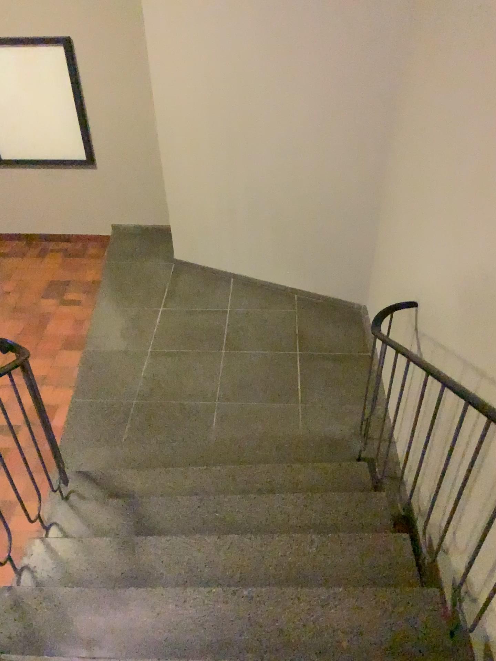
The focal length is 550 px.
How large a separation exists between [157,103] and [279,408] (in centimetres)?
255

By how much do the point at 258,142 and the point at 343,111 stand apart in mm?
714

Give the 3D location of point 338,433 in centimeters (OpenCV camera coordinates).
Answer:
(58, 71, 350)

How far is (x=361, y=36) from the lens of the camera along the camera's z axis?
11.3 feet

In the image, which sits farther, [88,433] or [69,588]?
[88,433]

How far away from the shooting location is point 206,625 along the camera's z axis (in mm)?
1875

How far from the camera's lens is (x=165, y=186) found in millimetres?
4781

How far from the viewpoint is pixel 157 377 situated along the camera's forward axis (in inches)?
160

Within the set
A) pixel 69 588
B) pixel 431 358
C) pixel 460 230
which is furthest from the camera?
pixel 431 358

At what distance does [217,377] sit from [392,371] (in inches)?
54.8

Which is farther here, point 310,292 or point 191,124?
point 310,292

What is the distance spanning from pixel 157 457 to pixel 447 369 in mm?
1780

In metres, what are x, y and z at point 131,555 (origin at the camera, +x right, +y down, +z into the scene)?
(-0.47, 0.95, 2.26)

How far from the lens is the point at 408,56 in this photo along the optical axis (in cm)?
315

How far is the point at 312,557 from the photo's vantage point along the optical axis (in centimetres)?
223

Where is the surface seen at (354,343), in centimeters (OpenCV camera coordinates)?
(85, 16, 434)

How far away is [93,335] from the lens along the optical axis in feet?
14.7

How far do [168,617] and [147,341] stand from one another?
271 centimetres

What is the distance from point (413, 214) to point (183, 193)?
2339mm

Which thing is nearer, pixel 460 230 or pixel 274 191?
pixel 460 230

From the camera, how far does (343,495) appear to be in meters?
2.77

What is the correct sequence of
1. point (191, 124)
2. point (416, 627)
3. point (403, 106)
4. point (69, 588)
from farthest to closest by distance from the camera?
1. point (191, 124)
2. point (403, 106)
3. point (69, 588)
4. point (416, 627)

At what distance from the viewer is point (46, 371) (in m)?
4.30
